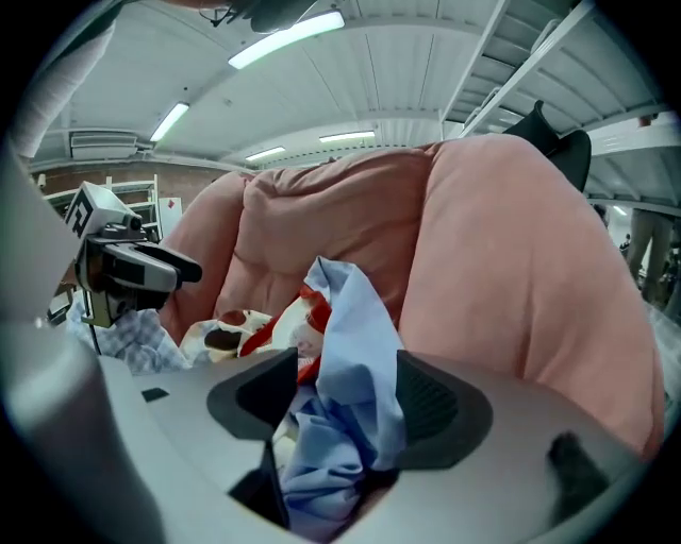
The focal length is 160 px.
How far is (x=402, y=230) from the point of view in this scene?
19.1 centimetres

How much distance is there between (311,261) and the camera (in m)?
0.232

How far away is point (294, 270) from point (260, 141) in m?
4.708

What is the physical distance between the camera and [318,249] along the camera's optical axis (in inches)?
8.87

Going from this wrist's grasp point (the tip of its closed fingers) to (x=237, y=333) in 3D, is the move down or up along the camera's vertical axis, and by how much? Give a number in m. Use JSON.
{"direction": "down", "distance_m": 0.041}

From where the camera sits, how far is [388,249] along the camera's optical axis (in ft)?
0.636

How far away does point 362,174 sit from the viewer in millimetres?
202

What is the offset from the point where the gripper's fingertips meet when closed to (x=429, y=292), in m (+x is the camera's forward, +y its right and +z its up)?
(0.016, 0.077, 0.037)

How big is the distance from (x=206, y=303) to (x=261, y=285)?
0.481 ft

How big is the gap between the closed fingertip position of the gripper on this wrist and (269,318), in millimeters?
169

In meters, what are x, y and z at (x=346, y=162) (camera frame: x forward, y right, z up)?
(0.222, 0.003, 0.175)

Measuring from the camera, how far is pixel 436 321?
10.4cm

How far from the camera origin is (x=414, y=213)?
0.188 m

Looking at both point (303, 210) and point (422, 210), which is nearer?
point (422, 210)

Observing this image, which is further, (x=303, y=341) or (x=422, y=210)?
(x=422, y=210)

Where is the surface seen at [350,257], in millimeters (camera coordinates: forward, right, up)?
(207, 8, 20)

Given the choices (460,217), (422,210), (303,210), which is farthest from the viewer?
(303,210)

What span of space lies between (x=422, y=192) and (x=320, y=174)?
158 millimetres

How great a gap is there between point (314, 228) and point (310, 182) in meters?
0.082

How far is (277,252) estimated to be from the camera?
0.256 meters

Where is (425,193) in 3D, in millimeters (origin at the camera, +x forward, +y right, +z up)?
(184, 106, 104)

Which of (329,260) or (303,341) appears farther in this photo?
(329,260)

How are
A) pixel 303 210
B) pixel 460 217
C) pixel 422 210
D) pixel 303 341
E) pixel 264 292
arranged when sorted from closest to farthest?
pixel 460 217, pixel 303 341, pixel 422 210, pixel 303 210, pixel 264 292

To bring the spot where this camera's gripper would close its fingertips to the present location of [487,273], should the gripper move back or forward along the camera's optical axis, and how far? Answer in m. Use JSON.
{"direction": "back", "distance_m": 0.025}

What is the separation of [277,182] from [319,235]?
0.147 m

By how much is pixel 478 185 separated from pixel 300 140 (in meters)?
4.628

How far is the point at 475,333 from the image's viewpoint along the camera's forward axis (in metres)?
0.075
